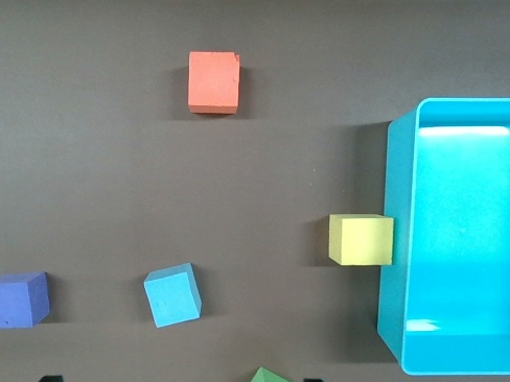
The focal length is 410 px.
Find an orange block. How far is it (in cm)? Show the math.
Pixel: (214, 71)
Edges: (213, 112), (214, 52)
Size in the image = √((214 - 213)² + (112 - 52)²) = 60 px
True size ≈ 6.8 cm
Depth = focal length × true size / size in the image = 410 × 6.8 / 60 = 46.5 cm
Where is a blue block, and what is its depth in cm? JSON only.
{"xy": [15, 299], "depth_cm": 51.6}
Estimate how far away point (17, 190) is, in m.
0.56
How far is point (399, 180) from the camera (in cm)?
49.5
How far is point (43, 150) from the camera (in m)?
0.55
